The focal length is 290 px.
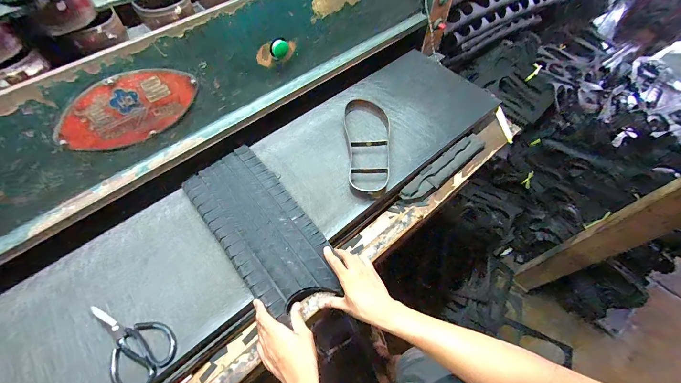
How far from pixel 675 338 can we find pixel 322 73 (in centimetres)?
185.2

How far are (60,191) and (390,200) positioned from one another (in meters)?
0.65

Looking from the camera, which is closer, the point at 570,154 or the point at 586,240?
the point at 586,240

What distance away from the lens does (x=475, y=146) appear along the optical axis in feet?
2.56

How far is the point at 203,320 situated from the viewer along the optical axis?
0.53m

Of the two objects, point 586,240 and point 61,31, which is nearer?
point 61,31

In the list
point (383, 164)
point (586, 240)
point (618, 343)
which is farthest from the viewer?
point (618, 343)

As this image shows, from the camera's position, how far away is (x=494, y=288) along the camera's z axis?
147.7 cm

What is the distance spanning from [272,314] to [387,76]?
718 millimetres

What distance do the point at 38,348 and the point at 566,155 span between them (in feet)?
6.50

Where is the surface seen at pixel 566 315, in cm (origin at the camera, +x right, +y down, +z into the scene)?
(111.3, 61.2, 140.9)

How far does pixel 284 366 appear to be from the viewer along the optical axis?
1.518 feet

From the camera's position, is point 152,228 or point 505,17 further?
point 505,17

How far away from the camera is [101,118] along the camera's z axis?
489mm

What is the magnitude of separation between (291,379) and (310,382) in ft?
0.10

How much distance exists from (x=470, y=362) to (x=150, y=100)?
26.94 inches

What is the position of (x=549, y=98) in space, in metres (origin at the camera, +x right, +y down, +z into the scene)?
(1.060, -0.471, 1.453)

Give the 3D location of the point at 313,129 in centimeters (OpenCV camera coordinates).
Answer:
(-7.1, -16.7, 76.5)

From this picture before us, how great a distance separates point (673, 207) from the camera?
2.946 ft

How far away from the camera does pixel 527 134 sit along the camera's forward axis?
5.006 feet

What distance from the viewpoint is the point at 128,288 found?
1.821 feet

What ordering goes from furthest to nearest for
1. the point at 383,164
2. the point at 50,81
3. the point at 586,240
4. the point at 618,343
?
the point at 618,343, the point at 586,240, the point at 383,164, the point at 50,81

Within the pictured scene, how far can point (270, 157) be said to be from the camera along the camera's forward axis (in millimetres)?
722
